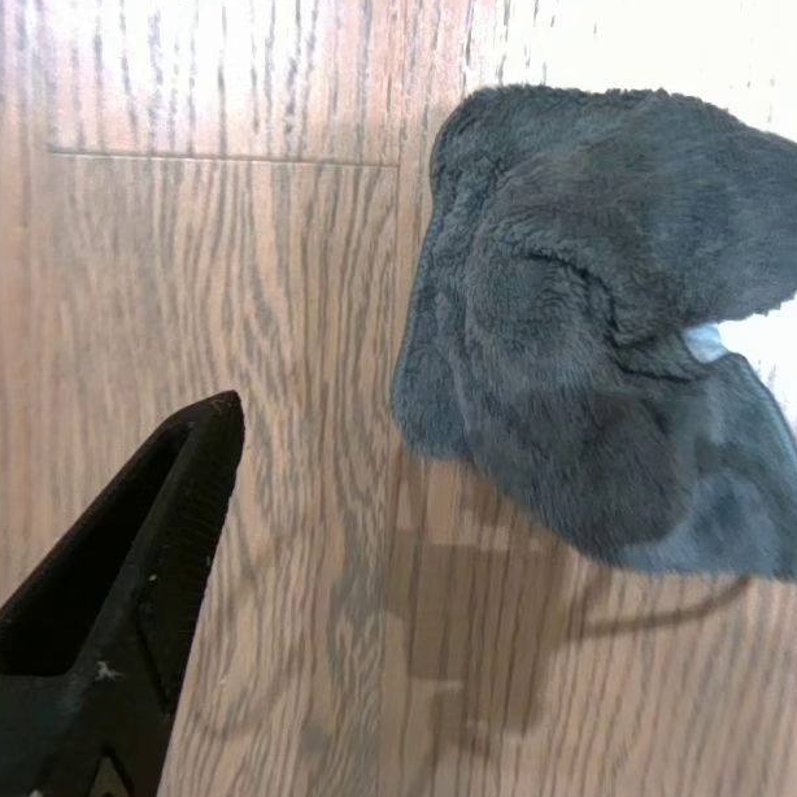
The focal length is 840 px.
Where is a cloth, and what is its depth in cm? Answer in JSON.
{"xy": [599, 309], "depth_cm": 22.2}
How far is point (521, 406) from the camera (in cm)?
22.8
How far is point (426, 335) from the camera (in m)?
0.28
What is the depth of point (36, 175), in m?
0.30
